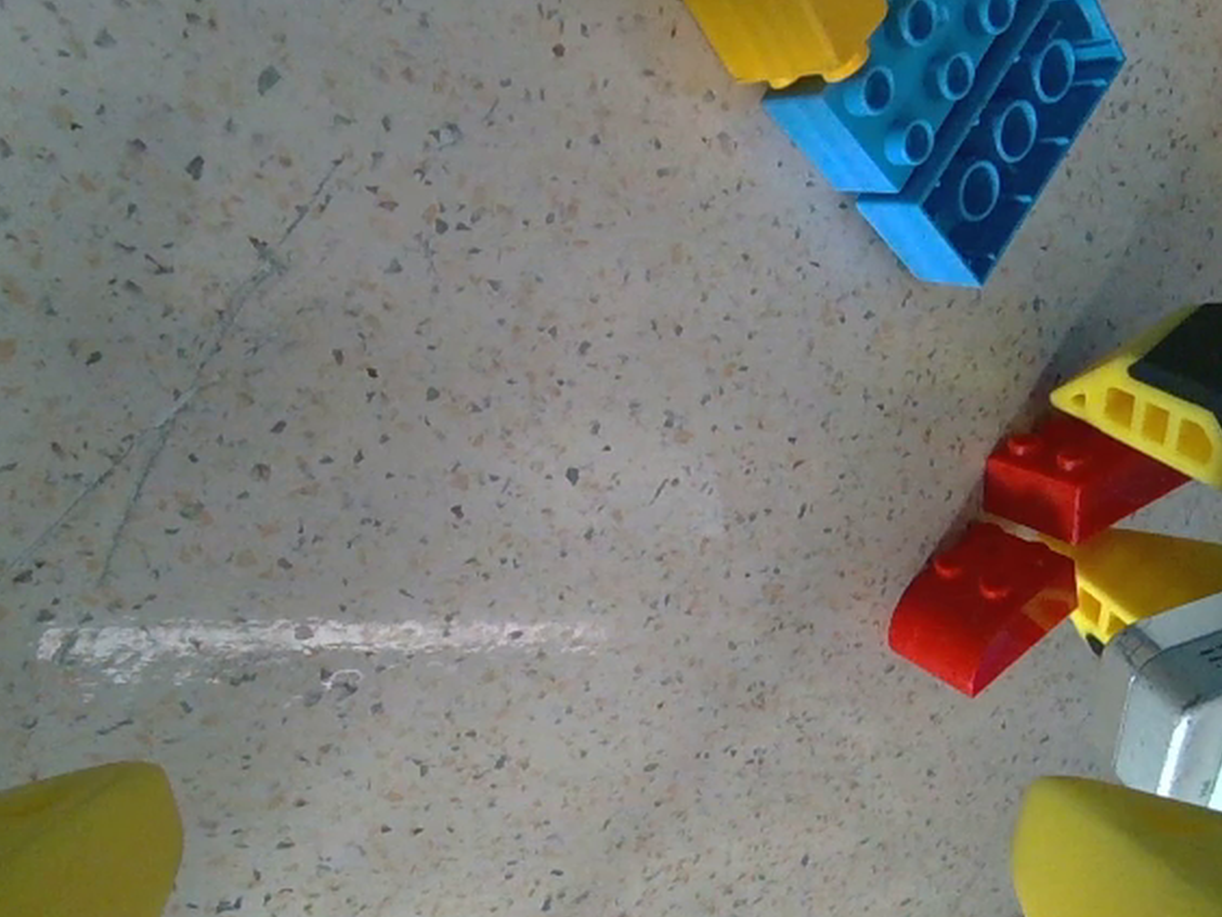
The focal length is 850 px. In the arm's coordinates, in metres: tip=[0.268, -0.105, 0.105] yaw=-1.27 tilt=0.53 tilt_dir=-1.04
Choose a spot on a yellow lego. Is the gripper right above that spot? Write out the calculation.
Yellow lego: pixel (776, 35)
Where the gripper would land: (360, 531)
Offset right in the image ≈ 0.080 m
Offset up in the image ≈ 0.092 m
Image right, in the arm's axes = (cos(yaw), sin(yaw)) = (cos(-1.27), sin(-1.27)) = (0.296, -0.955)
Image up, in the arm's axes = (-sin(yaw), cos(yaw)) = (0.955, 0.296)
Move = offset right × image right + offset up × image up = 0.080 × (0.296, -0.955) + 0.092 × (0.955, 0.296) = (0.112, -0.049) m
Goal = tip + move = (0.268, -0.105) + (0.112, -0.049) = (0.380, -0.154) m
Distance to move = √(0.112² + (-0.049)²) = 0.122 m
Lined up (within 0.02 m)? 0.122 ≥ 0.02, so no
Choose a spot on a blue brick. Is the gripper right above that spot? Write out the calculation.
Blue brick: pixel (963, 204)
Where the gripper would land: (360, 531)
Offset right in the image ≈ 0.140 m
Offset up in the image ≈ 0.062 m
Image right, in the arm's axes = (cos(yaw), sin(yaw)) = (cos(-1.27), sin(-1.27)) = (0.296, -0.955)
Image up, in the arm's axes = (-sin(yaw), cos(yaw)) = (0.955, 0.296)
Move = offset right × image right + offset up × image up = 0.140 × (0.296, -0.955) + 0.062 × (0.955, 0.296) = (0.101, -0.115) m
Goal = tip + move = (0.268, -0.105) + (0.101, -0.115) = (0.369, -0.220) m
Distance to move = √(0.101² + (-0.115)²) = 0.153 m
Lined up (within 0.02 m)? 0.153 ≥ 0.02, so no
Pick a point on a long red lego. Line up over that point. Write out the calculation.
Long red lego: pixel (993, 592)
Where the gripper would land: (360, 531)
Offset right in the image ≈ 0.172 m
Offset up in the image ≈ -0.044 m
Image right, in the arm's axes = (cos(yaw), sin(yaw)) = (cos(-1.27), sin(-1.27)) = (0.296, -0.955)
Image up, in the arm's axes = (-sin(yaw), cos(yaw)) = (0.955, 0.296)
Move = offset right × image right + offset up × image up = 0.172 × (0.296, -0.955) + (-0.044) × (0.955, 0.296) = (0.009, -0.177) m
Goal = tip + move = (0.268, -0.105) + (0.009, -0.177) = (0.277, -0.282) m
Distance to move = √(0.009² + (-0.177)²) = 0.177 m
Lined up before the move (within 0.02 m)? 0.177 ≥ 0.02, so no
